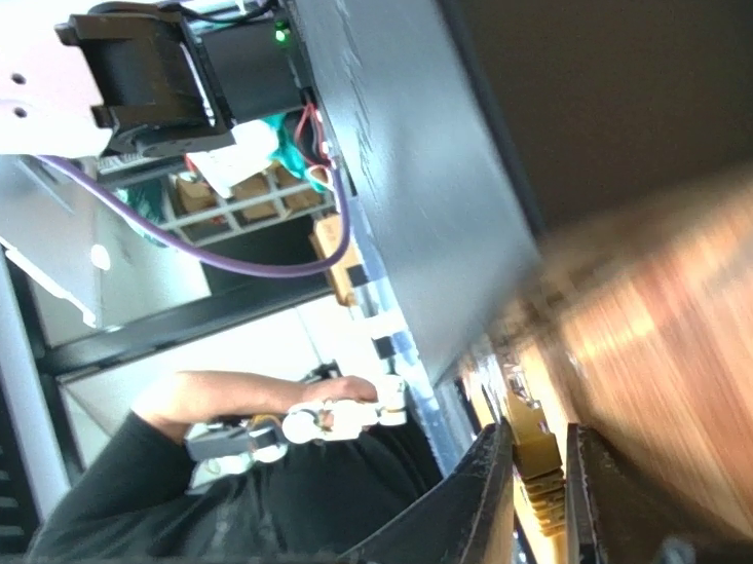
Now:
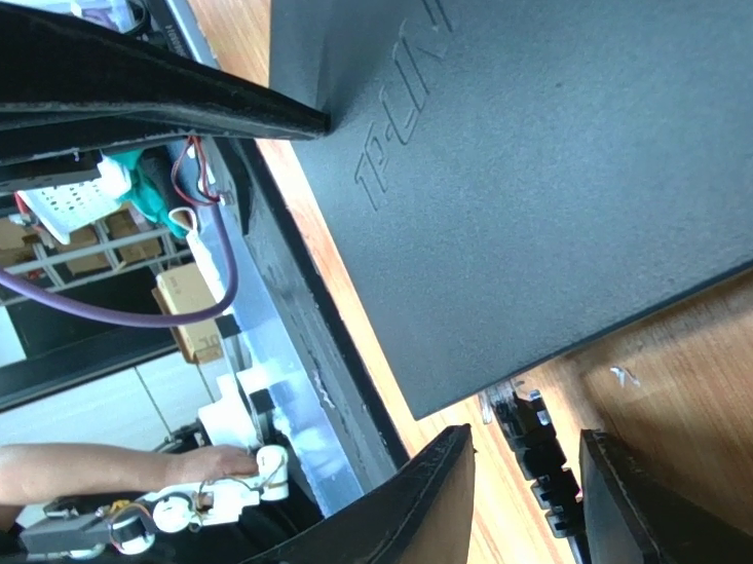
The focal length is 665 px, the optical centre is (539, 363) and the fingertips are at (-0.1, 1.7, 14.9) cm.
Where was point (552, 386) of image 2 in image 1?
[540, 366]
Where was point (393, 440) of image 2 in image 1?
[464, 397]
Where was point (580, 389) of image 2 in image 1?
[556, 372]
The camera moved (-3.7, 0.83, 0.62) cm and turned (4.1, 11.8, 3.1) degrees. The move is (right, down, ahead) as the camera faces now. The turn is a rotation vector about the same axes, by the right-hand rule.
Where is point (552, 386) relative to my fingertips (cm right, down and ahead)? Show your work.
In image 1: (540, 366)
Lens distortion: small
Corrected for the turn = (540, 366) rotated by (-4.1, -11.8, -3.1) degrees = (402, 418)
Parallax in x = 402 - 552 = -150 px
Pixels from centre = 402 - 539 = -137 px
Depth = (focal length * move right - pixels from centre * move ahead) / parallax = (665 * (-3.7) - (-137) * 0.62) / (-150) = (-2460.5 - (-84.94)) / (-150) = -2375.56 / (-150) = 15.8 cm
Right of the camera = (x - centre x) * depth / focal length = (552 - 539) * 15.8 / 665 = 0.3 cm
Down from the camera = (y - centre y) * depth / focal length = (386 - 363) * 15.8 / 665 = 0.5 cm
From the fingertips = (right, down, depth) - fingertips = (0.3, 0.5, 15.8) - (-0.1, 1.7, 14.9) = (0.4, -1.2, 0.9) cm
Would closing now pinch that exact spot? maybe
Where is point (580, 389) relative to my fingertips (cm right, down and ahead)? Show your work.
In image 1: (556, 372)
Lens distortion: small
Corrected for the turn = (556, 372) rotated by (-4.1, -11.8, -3.1) degrees = (419, 423)
Parallax in x = 419 - 580 = -161 px
Pixels from centre = 419 - 539 = -120 px
Depth = (focal length * move right - pixels from centre * move ahead) / parallax = (665 * (-3.7) - (-120) * 0.62) / (-161) = (-2460.5 - (-74.4)) / (-161) = -2386.1 / (-161) = 14.8 cm
Right of the camera = (x - centre x) * depth / focal length = (580 - 539) * 14.8 / 665 = 0.9 cm
Down from the camera = (y - centre y) * depth / focal length = (389 - 363) * 14.8 / 665 = 0.6 cm
From the fingertips = (right, down, depth) - fingertips = (0.9, 0.6, 14.8) - (-0.1, 1.7, 14.9) = (1.0, -1.1, -0.1) cm
Would closing now pinch that exact spot? maybe
